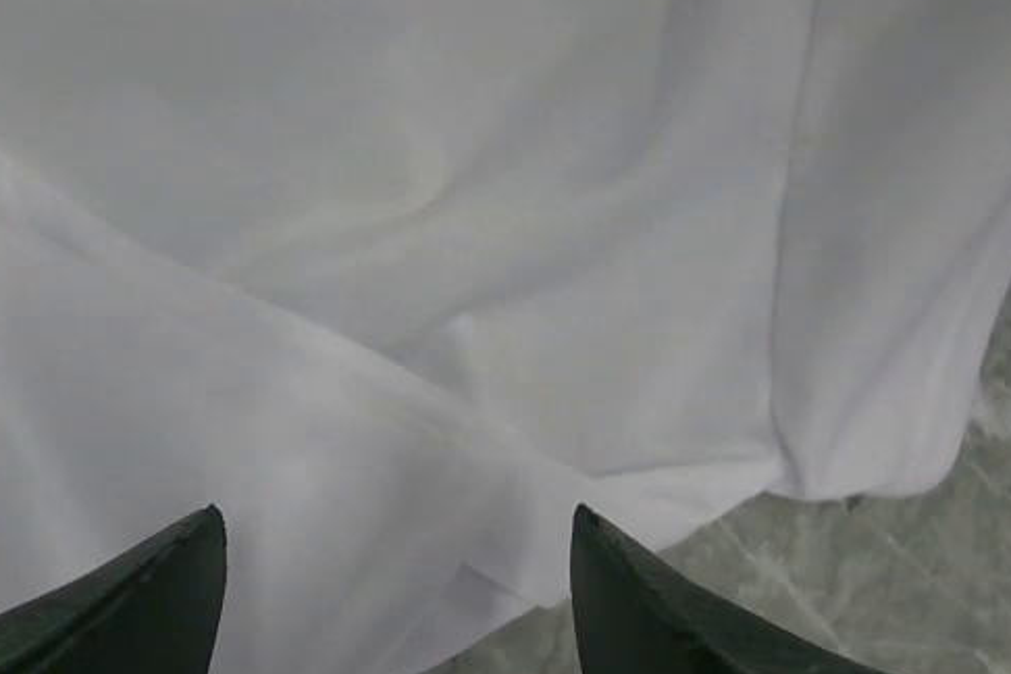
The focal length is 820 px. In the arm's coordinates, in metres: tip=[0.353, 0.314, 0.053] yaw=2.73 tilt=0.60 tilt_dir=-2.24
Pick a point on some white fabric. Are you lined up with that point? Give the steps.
White fabric: pixel (527, 225)
Spot straight below the gripper: (369, 459)
Offset right in the image ≈ 0.035 m
Offset up in the image ≈ 0.051 m
Image right, in the arm's axes = (cos(yaw), sin(yaw)) = (cos(2.73), sin(2.73)) = (-0.916, 0.400)
Image up, in the arm's axes = (-sin(yaw), cos(yaw)) = (-0.400, -0.916)
Move = offset right · image right + offset up · image up = 0.035 · (-0.916, 0.400) + 0.051 · (-0.400, -0.916) = (-0.052, -0.033) m
Target = tip + move = (0.353, 0.314) + (-0.052, -0.033) = (0.301, 0.281) m
Distance to move = √((-0.052)² + (-0.033)²) = 0.062 m
Lined up (within 0.02 m)? 0.062 ≥ 0.02, so no
